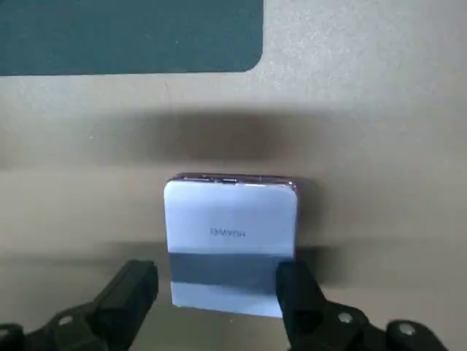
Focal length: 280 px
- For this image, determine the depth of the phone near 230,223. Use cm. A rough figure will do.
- 15 cm.
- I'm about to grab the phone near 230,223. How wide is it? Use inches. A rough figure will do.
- 3 in.
